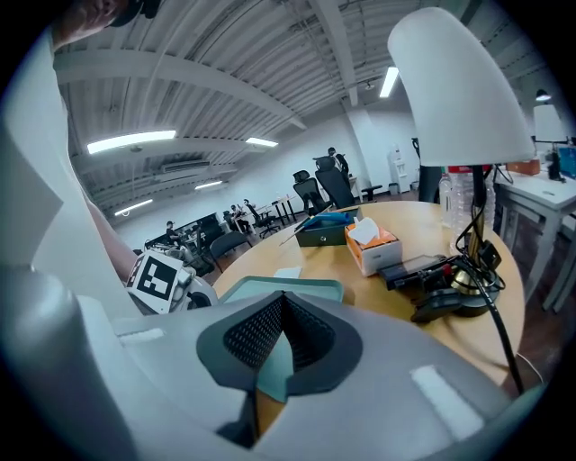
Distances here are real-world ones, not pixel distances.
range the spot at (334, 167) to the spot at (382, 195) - 2673 mm
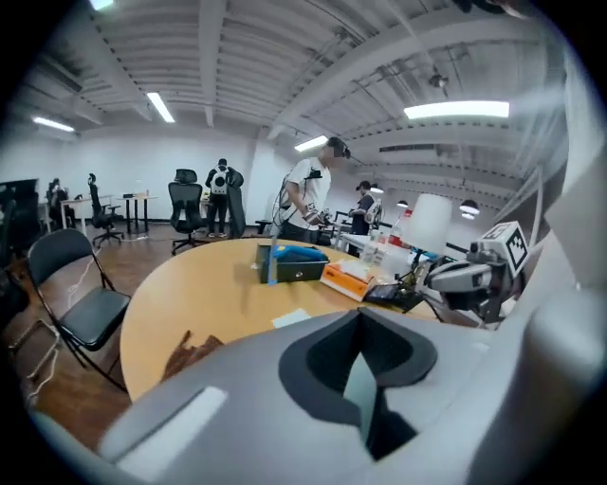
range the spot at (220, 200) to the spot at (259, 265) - 2415 mm
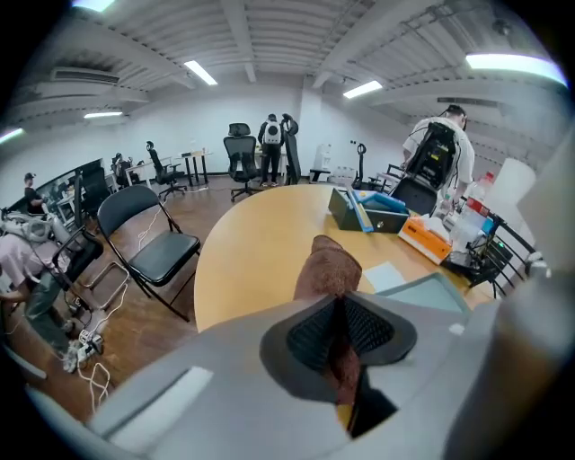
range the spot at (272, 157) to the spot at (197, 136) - 2122 mm
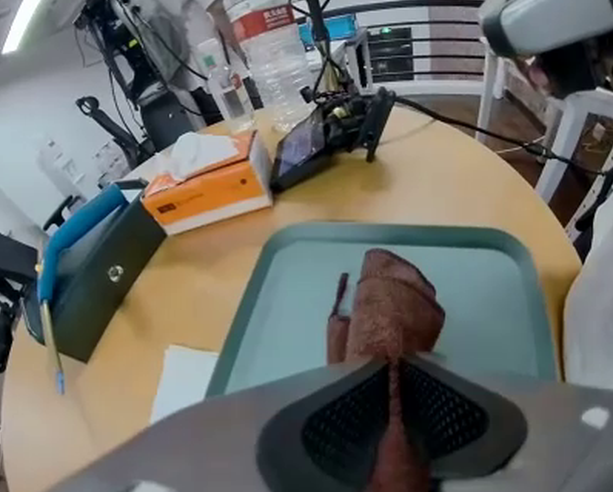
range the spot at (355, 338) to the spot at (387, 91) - 252 mm
